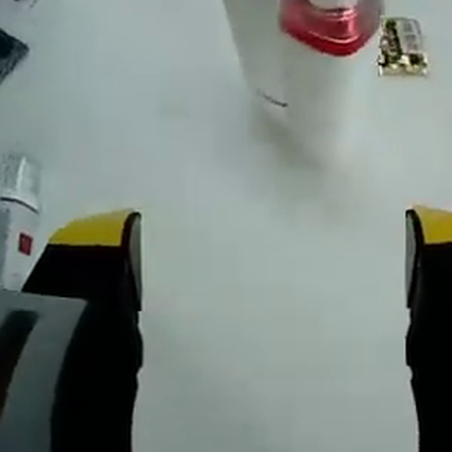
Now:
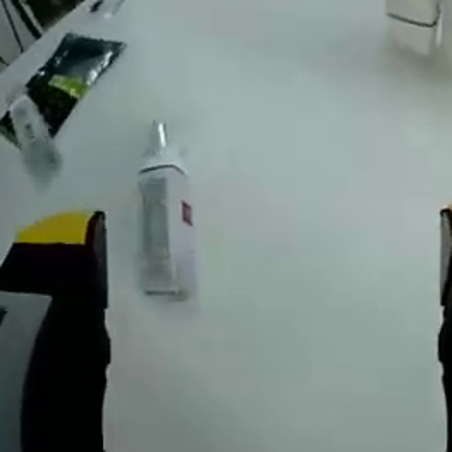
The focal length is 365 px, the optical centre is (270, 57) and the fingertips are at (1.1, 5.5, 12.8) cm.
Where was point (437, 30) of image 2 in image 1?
[287, 112]
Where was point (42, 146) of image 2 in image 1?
out of view
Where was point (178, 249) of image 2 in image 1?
[10, 277]
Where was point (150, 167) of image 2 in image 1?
[3, 197]
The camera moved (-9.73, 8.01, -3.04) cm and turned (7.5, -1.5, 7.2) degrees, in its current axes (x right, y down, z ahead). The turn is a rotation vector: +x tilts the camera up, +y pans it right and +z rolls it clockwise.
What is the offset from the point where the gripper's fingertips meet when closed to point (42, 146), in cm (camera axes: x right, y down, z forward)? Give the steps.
Match in image 1: out of view, so can't triangulate
Depth ~ 24.9 cm
Right of the camera ~ -18.7 cm
Down from the camera ~ 7.4 cm
Offset = (right, down, depth) - fingertips = (-18.7, 7.4, 24.9) - (1.1, 5.5, 12.8) = (-19.8, 1.9, 12.1) cm
Is that point where the fingertips would close? no
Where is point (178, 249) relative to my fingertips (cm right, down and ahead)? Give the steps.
Match in image 1: (10, 277)
Lens distortion: too large to triangulate
Depth ~ 17.5 cm
Right of the camera ~ -5.1 cm
Down from the camera ~ 10.6 cm
Offset = (right, down, depth) - fingertips = (-5.1, 10.6, 17.5) - (1.1, 5.5, 12.8) = (-6.2, 5.1, 4.7) cm
Is that point where the fingertips would close? no
